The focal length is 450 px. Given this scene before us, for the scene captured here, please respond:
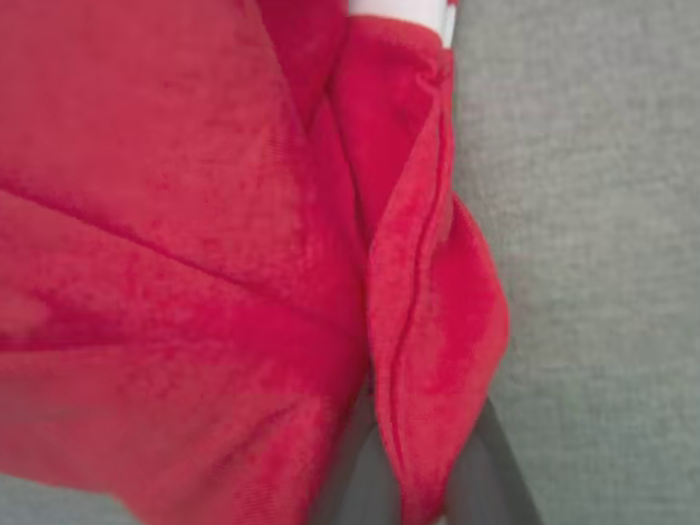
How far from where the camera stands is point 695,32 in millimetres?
91

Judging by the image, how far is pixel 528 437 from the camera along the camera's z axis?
0.309 ft

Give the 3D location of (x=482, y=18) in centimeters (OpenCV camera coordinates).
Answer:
(3.4, -6.2, 11.2)

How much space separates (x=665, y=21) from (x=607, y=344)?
0.07 meters

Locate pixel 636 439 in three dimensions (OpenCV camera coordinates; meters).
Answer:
(0.061, 0.038, 0.086)

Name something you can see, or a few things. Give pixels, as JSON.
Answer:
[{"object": "garment", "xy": [99, 230]}]

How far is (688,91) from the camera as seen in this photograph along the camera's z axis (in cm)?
8.9

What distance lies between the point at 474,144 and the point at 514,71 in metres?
0.02

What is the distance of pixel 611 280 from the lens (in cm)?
9.0

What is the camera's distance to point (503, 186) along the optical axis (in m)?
0.10

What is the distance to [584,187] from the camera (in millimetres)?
95

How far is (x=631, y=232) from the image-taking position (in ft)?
0.29

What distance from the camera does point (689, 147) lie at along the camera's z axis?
88mm

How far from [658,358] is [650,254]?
22 mm
